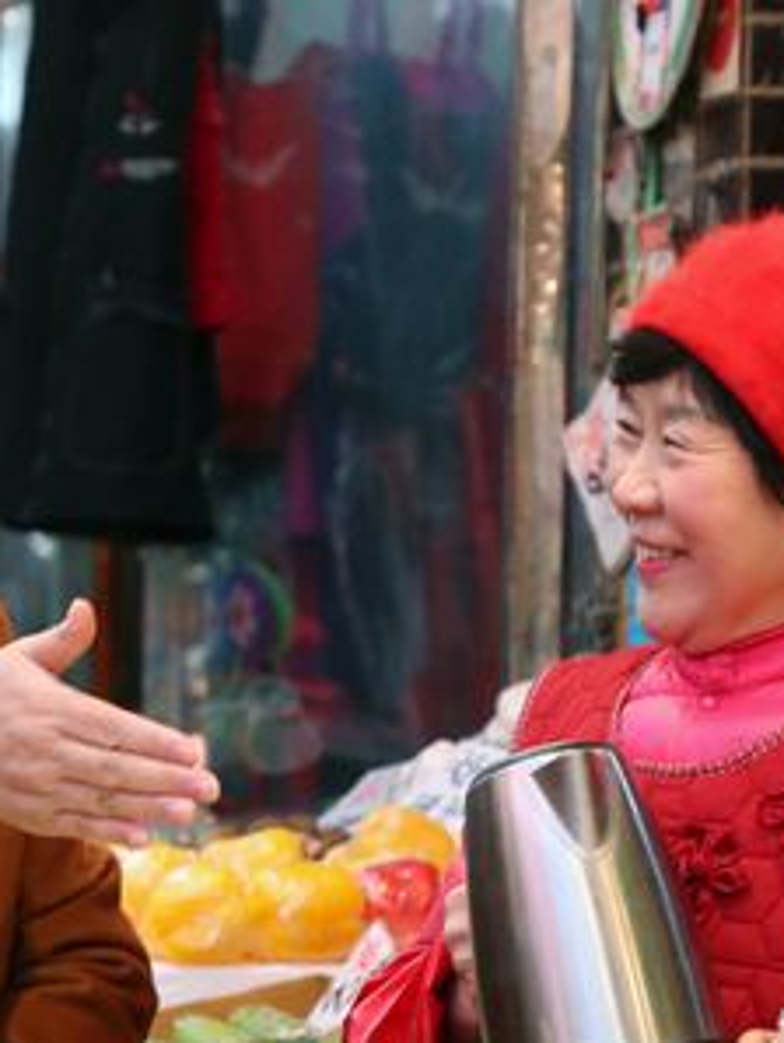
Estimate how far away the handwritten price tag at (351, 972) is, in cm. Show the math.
Opposite edges: (388, 931), (311, 1030)
True size: about 18.0 cm
Size in the image = sqrt((388 - 311)^2 + (1030 - 931)^2) = 125 px
Focal length: about 2080 px
Depth = focal length * true size / size in the image = 2080 * 18.0 / 125 = 299.5 cm
